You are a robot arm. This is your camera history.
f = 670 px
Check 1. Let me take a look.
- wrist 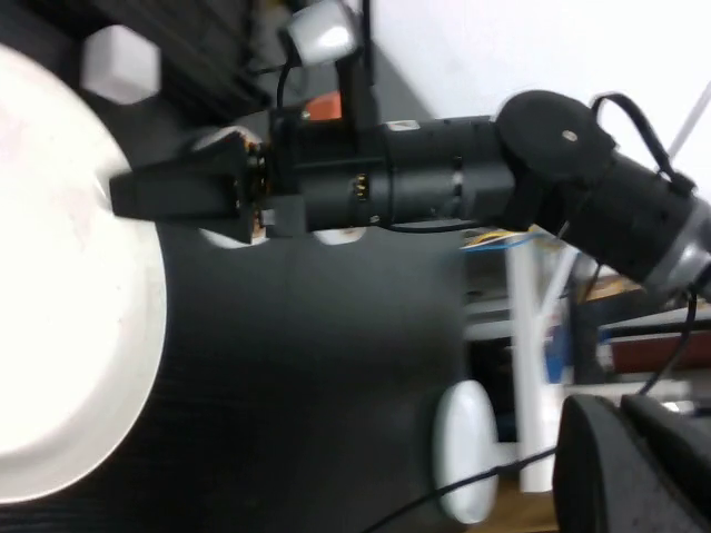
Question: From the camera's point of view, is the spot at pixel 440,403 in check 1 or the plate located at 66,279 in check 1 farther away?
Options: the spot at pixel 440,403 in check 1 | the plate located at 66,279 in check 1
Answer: the spot at pixel 440,403 in check 1

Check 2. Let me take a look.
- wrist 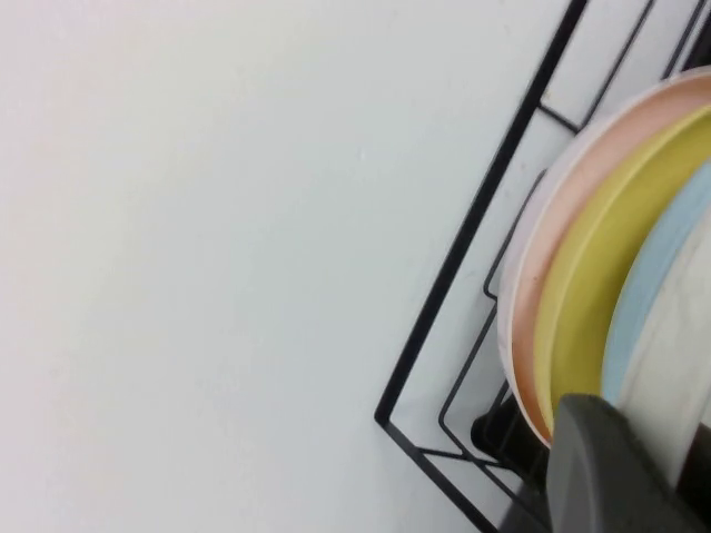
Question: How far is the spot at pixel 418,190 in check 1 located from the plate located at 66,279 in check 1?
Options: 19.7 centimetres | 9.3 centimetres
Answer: 19.7 centimetres

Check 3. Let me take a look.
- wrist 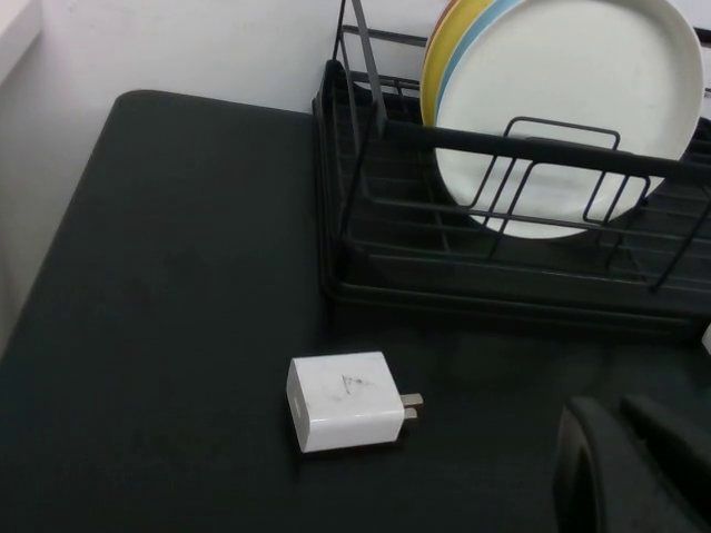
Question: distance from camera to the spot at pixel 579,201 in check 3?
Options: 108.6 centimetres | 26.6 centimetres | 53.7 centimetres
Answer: 53.7 centimetres

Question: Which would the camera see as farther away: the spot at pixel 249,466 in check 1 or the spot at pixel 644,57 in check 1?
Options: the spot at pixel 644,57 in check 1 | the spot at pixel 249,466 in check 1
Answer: the spot at pixel 644,57 in check 1

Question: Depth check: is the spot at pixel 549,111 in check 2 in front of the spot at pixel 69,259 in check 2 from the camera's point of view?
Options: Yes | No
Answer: No

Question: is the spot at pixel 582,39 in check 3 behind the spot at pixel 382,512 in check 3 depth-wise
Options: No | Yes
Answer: Yes

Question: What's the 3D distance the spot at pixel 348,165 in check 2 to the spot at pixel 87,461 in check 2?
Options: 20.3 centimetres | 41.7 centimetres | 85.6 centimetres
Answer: 20.3 centimetres

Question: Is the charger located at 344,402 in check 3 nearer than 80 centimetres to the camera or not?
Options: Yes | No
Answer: Yes

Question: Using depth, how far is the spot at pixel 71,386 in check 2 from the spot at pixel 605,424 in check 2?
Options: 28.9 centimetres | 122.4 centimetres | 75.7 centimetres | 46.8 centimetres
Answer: 28.9 centimetres

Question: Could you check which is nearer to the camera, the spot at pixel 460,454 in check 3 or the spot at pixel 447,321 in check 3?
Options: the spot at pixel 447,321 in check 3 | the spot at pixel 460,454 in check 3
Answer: the spot at pixel 460,454 in check 3

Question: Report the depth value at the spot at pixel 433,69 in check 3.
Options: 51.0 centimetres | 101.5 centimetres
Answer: 51.0 centimetres

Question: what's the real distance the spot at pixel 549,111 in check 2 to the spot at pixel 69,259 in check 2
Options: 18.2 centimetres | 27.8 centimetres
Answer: 27.8 centimetres

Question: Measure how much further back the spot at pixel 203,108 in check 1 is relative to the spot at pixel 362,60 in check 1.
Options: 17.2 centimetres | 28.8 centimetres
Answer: 17.2 centimetres

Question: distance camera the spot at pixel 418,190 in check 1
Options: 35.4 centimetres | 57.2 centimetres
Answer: 35.4 centimetres

